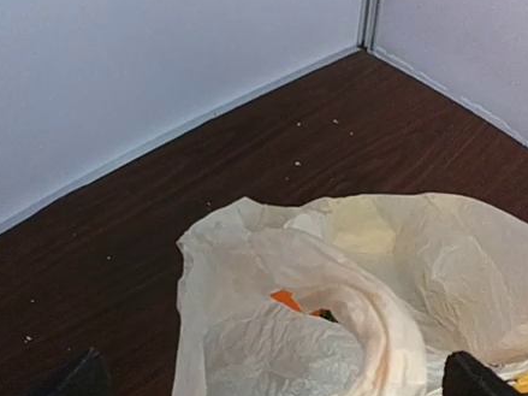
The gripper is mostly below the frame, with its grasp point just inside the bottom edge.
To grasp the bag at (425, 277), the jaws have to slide right.
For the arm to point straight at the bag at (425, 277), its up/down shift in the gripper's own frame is 14.0 cm down.
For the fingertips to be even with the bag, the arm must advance 20.7 cm.
